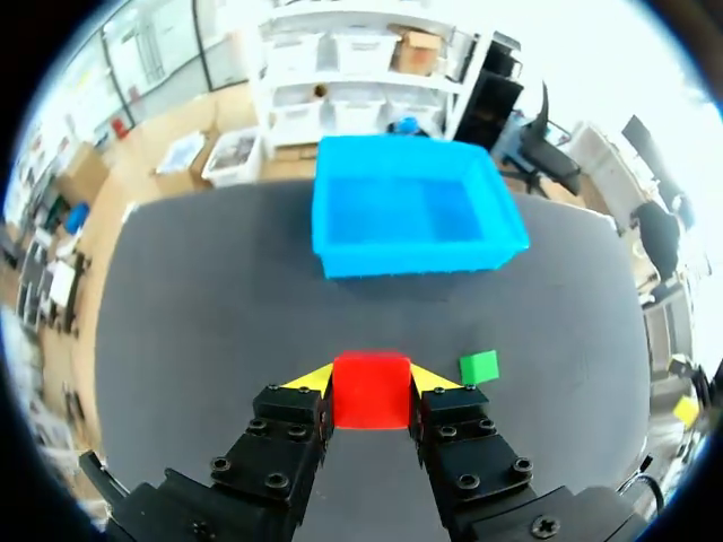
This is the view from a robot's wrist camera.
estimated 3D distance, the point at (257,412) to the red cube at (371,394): 0.048m
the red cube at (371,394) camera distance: 0.094m
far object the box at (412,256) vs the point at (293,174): the point at (293,174)
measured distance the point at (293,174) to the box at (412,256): 1.321m
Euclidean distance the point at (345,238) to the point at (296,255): 0.061m
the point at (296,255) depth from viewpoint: 0.269m
